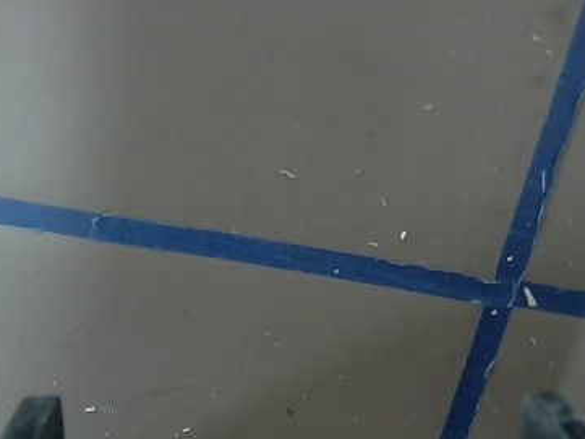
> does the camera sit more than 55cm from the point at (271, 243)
No.
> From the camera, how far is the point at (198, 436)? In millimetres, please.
Close to 279mm.
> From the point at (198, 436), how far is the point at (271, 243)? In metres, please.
It comes to 0.082m.
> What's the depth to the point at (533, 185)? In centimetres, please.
25.0cm from the camera.
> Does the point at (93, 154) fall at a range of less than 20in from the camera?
Yes.
